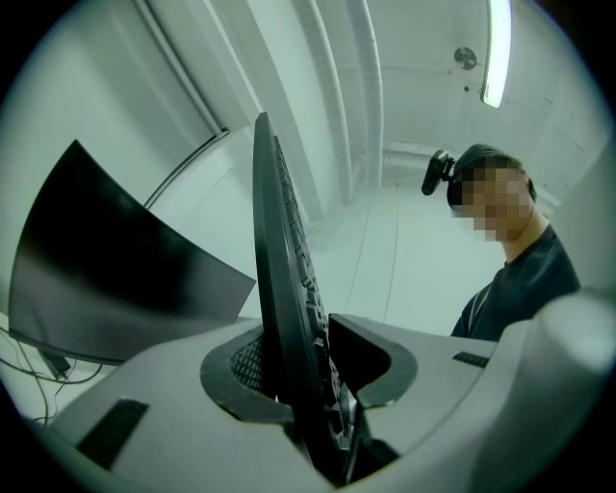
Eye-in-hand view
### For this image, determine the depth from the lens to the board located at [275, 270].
Roughly 0.077 m from the viewpoint.

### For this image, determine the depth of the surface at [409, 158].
Roughly 1.291 m from the viewpoint.

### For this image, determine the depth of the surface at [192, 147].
Roughly 0.494 m from the viewpoint.

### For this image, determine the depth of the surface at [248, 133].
Roughly 0.562 m from the viewpoint.

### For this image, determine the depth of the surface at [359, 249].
Roughly 1.199 m from the viewpoint.

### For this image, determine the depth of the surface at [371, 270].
Roughly 1.090 m from the viewpoint.

